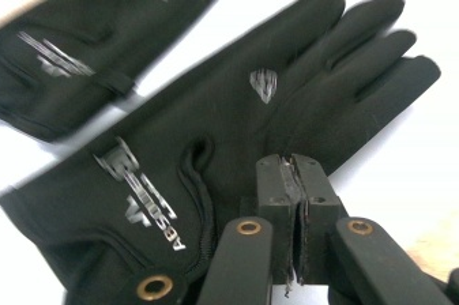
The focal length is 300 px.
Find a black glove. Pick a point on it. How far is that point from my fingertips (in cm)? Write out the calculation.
Where the fingertips would meet: pixel (283, 180), depth ≈ 11.2 cm
Black glove: pixel (305, 87), depth ≈ 16.1 cm
Ahead = object depth − fingertip depth = 16.1 − 11.2 = 4.9 cm
Right of the fingertips ≈ 1.6 cm
Down from the fingertips ≈ -4.7 cm
Straight-line distance = √(ahead² + right² + down²) = √(4.9² + 1.6² + (-4.7)²) = 7.0 cm
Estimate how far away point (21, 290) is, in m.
0.122
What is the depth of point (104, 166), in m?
0.139
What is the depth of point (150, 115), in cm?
15.1
